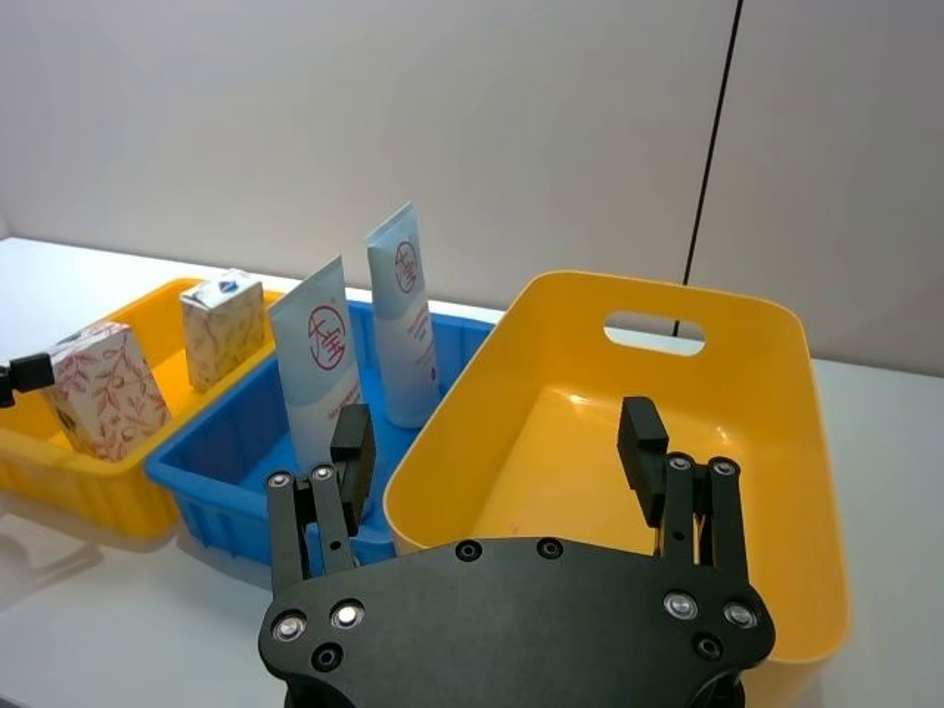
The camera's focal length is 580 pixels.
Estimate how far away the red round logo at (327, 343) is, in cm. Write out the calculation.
Real span ≈ 3.6 cm
Edges: (327, 306), (327, 369)
Apparent span = 369 − 306 = 63 px
Depth = focal length × real span / apparent span = 580 × 3.6 / 63 = 33.1 cm
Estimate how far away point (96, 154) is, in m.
0.72
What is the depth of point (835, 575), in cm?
21.3
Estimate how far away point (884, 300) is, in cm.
50.4
